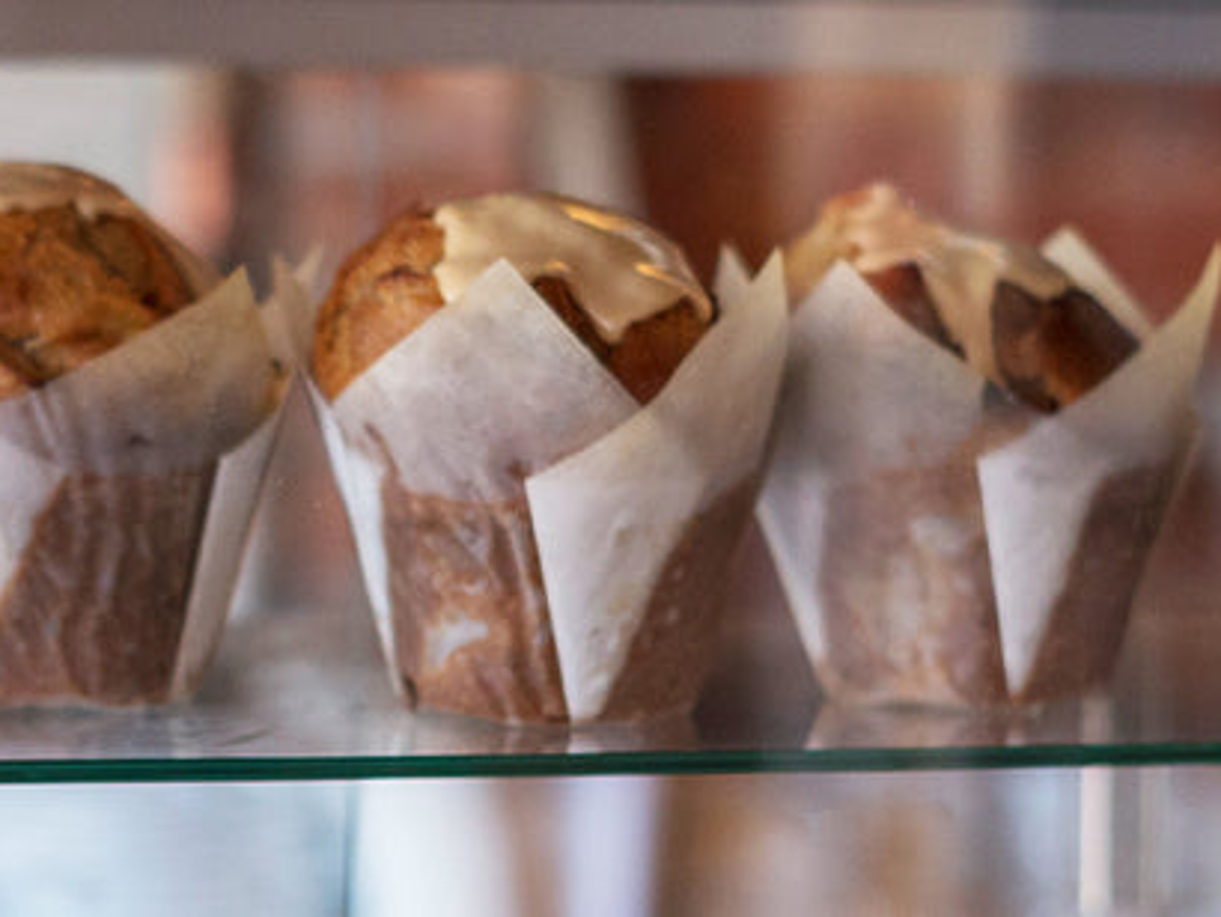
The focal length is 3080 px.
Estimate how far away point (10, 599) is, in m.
0.60
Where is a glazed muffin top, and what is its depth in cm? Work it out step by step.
Pixel: (549, 254)
Opposite edges: (338, 284), (707, 293)
Apparent span = sqrt((707 - 338)^2 + (293 - 284)^2) = 369 px
True span: about 6.8 cm
Distance = focal length * true span / apparent span = 3080 * 6.8 / 369 = 56.8 cm
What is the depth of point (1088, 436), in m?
0.60
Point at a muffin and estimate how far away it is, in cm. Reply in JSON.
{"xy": [46, 439], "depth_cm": 57.7}
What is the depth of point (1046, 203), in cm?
75.6
